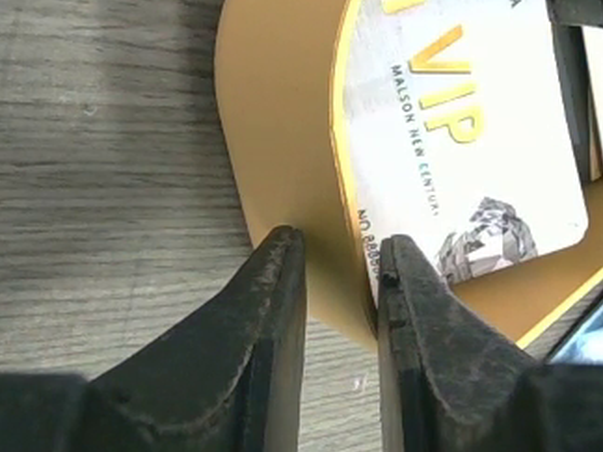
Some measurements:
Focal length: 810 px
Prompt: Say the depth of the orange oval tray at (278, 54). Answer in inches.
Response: ~5.4 inches

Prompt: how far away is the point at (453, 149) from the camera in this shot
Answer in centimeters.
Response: ~17.3 centimeters

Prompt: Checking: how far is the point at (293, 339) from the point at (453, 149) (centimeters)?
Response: ~7.5 centimeters

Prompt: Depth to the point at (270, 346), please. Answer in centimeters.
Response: ~9.2 centimeters

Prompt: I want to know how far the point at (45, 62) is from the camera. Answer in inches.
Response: ~5.5 inches

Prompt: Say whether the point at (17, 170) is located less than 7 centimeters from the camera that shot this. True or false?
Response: false

